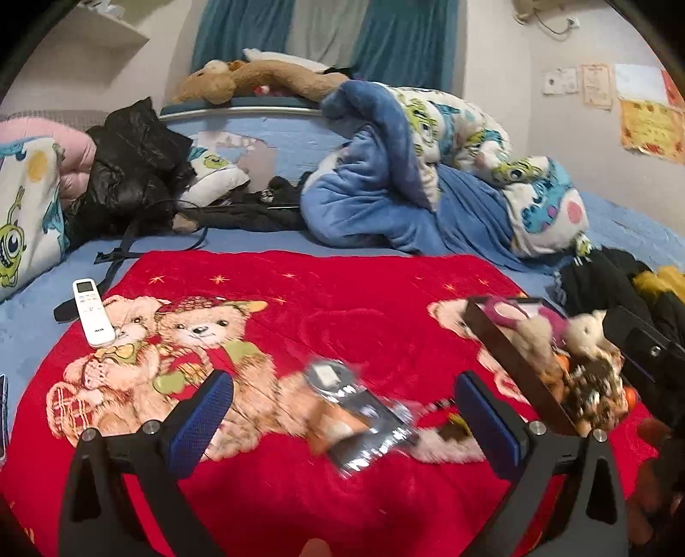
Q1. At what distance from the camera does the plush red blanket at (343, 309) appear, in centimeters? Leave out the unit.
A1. 41.3

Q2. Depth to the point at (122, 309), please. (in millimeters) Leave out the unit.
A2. 297

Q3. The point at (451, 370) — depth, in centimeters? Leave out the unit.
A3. 30.3

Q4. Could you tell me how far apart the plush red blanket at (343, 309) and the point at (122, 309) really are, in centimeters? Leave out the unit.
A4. 35.8

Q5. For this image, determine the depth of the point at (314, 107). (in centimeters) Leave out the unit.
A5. 91.3

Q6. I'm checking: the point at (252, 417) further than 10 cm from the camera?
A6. Yes

